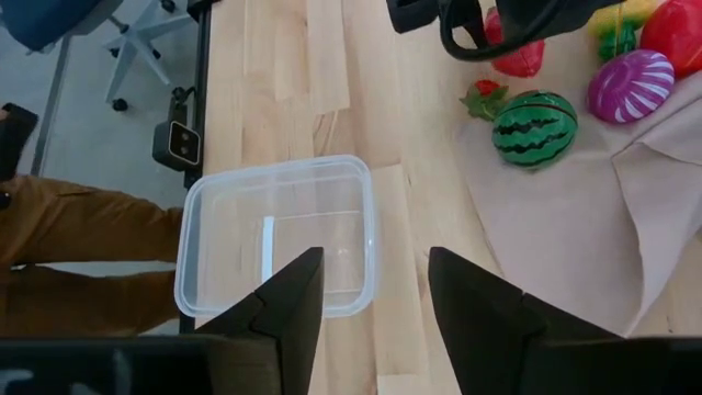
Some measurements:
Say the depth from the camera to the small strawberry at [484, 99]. approximately 31.9 centimeters
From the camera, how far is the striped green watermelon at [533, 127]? approximately 26.6 centimeters
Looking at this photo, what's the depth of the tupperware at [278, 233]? approximately 37.7 centimeters
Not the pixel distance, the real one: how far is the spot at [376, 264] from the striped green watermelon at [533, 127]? approximately 17.4 centimeters
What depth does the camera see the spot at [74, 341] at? approximately 3.5 centimeters
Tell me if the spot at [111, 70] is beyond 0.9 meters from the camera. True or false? true
